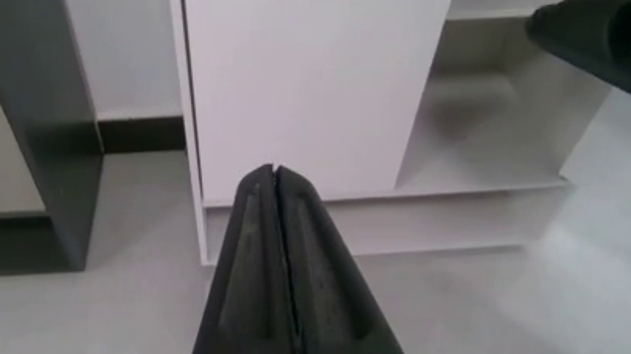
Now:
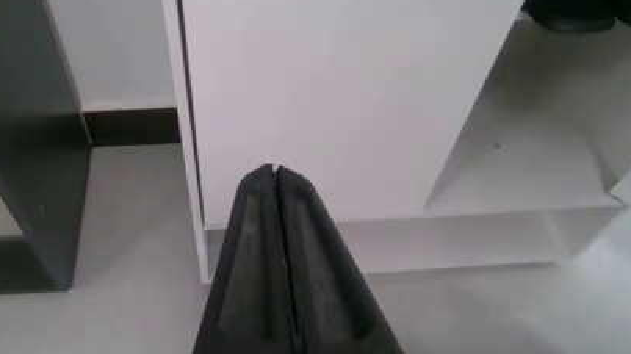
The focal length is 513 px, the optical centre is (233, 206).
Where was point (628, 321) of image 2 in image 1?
[590, 297]
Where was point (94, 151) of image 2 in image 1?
[106, 157]
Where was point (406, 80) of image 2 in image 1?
[366, 62]
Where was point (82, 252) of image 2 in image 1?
[94, 241]
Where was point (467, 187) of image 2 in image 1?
[434, 170]
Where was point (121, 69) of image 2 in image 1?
[132, 81]
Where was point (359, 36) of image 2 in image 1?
[324, 23]
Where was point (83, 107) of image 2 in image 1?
[98, 116]
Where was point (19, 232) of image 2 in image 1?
[42, 208]
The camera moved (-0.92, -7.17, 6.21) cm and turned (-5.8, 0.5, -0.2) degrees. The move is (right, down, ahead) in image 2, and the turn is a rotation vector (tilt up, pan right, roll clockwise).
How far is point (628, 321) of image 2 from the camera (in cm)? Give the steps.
Same point in image 1: (590, 297)
Lens distortion: small
Without the rotation = (590, 297) rotated by (5.8, -0.5, 0.2) degrees = (579, 245)
Shift in y = 245 - 321 = -76 px
Pixels from centre = 245 - 206 = 39 px
Depth = (focal length * move down - pixels from centre * move ahead) / shift = (513 * (-7.17) - 39 * 6.21) / (-76) = (-3678.21 - 242.19) / (-76) = -3920.4 / (-76) = 51.6 cm
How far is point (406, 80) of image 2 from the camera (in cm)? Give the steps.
Same point in image 1: (366, 62)
Lens distortion: small
Without the rotation = (366, 62) rotated by (5.8, -0.5, 0.2) degrees = (366, 5)
Shift in y = 5 - 80 = -75 px
Pixels from centre = 5 - 206 = -201 px
Depth = (focal length * move down - pixels from centre * move ahead) / shift = (513 * (-7.17) - (-201) * 6.21) / (-75) = (-3678.21 - (-1248.21)) / (-75) = -2430 / (-75) = 32.4 cm
